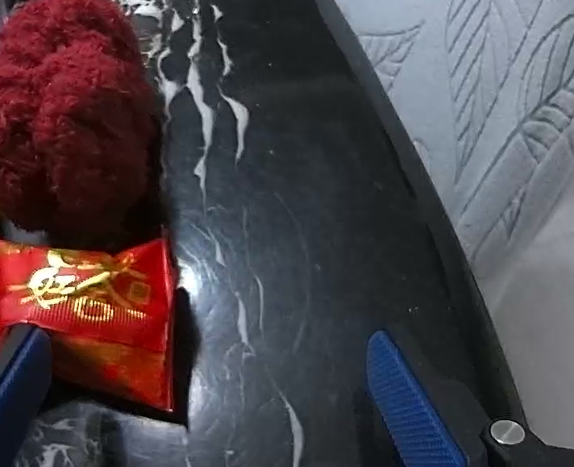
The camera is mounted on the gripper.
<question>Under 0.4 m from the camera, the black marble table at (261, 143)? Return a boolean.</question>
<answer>True</answer>
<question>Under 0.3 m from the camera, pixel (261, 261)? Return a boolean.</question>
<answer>True</answer>
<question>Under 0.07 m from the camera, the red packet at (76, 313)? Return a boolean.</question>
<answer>False</answer>
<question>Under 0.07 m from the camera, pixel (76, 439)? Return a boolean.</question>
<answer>False</answer>
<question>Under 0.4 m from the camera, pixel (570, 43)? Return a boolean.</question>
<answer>True</answer>
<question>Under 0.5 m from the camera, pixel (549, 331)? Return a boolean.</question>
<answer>False</answer>
